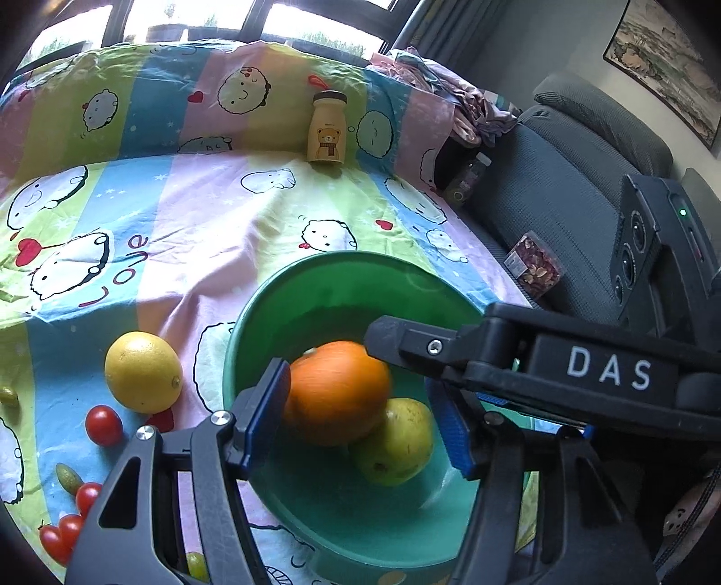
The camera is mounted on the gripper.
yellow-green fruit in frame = YES
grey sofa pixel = (563, 189)
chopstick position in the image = not in view
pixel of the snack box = (535, 265)
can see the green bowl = YES
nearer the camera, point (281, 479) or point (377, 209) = point (281, 479)
